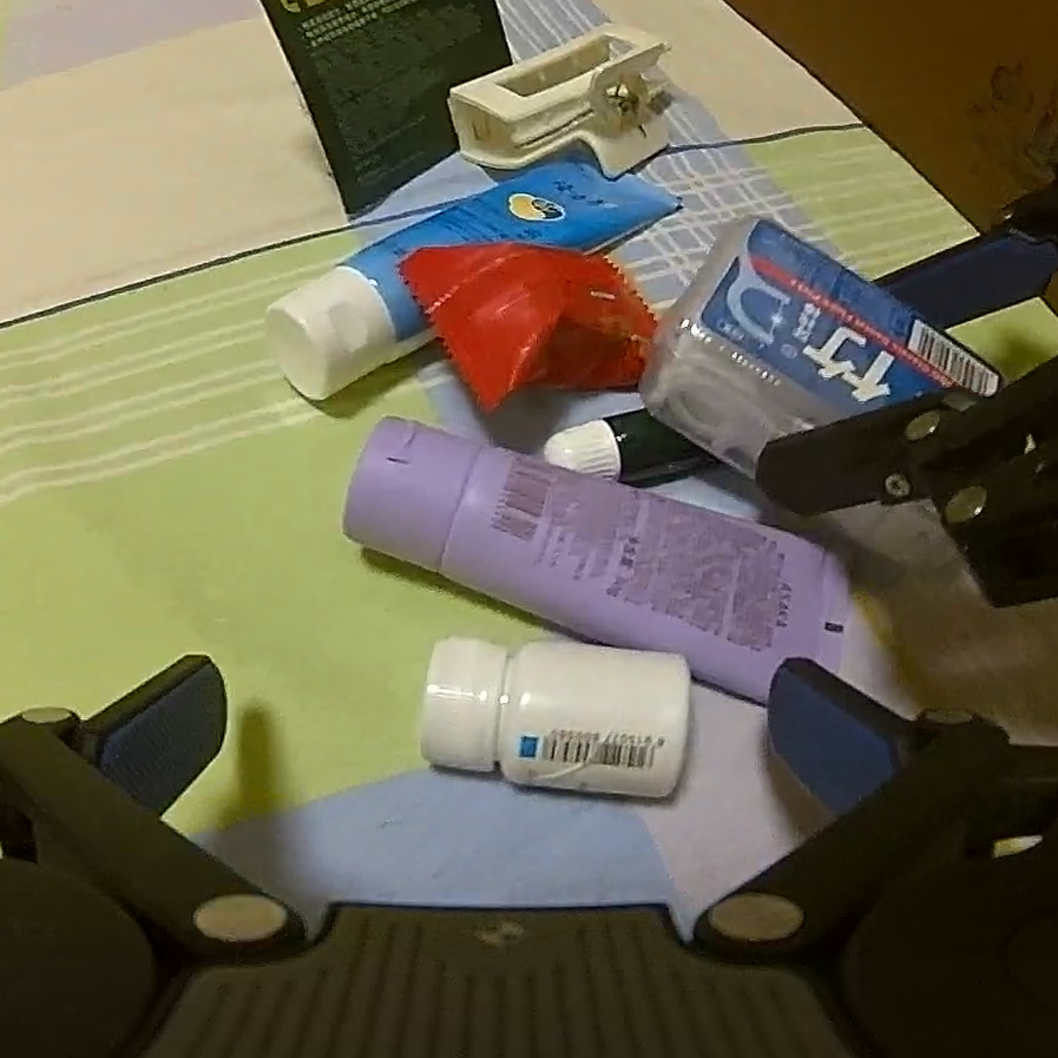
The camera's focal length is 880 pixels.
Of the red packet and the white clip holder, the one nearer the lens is the red packet.
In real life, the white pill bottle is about five centimetres long.
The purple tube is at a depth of seventeen centimetres.
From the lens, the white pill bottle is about fifteen centimetres away.
